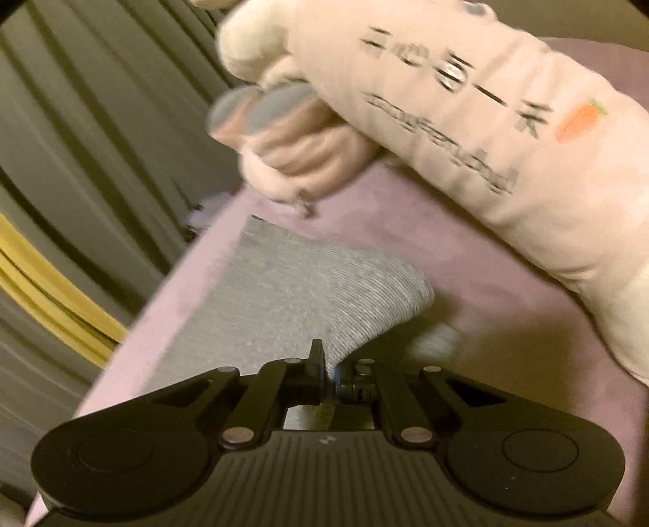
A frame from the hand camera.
1. Is the camera closer to the spot at (x=308, y=97) than to the spot at (x=372, y=175)?
A) No B) Yes
B)
2. Give me the depth of the spot at (x=108, y=198).
A) 258.1 cm B) 83.6 cm C) 146.9 cm
B)
3. Identify the one closer to the camera: the spot at (x=467, y=63) or the spot at (x=253, y=66).
A) the spot at (x=253, y=66) B) the spot at (x=467, y=63)
B)
4. Is the spot at (x=438, y=226) in excess of 20 cm from the lens?
A) Yes B) No
A)
